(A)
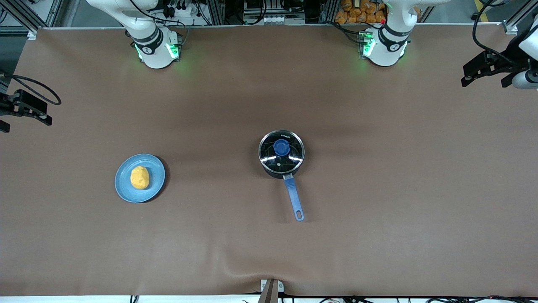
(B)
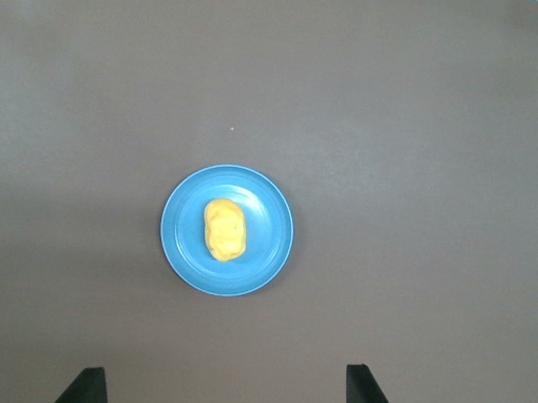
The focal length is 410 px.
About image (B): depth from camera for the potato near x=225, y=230 58.3 cm
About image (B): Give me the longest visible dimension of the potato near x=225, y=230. 9.3 cm
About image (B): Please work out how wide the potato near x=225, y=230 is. 5.9 cm
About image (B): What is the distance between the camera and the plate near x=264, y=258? 62.7 cm
